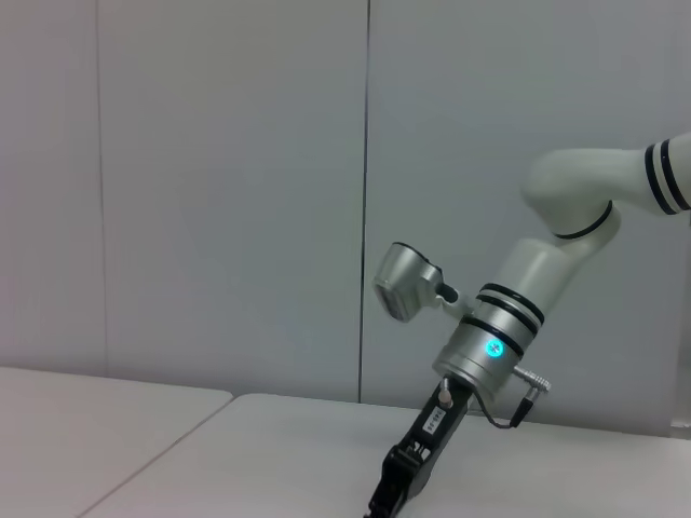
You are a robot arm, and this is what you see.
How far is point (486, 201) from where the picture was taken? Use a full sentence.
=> In camera coordinates, point (486, 201) has a depth of 79.6 cm.
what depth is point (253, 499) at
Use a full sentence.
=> The depth of point (253, 499) is 59.7 cm.
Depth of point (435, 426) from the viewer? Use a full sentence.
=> The estimated depth of point (435, 426) from the camera is 52.6 cm.
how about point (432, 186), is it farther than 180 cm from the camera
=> nope
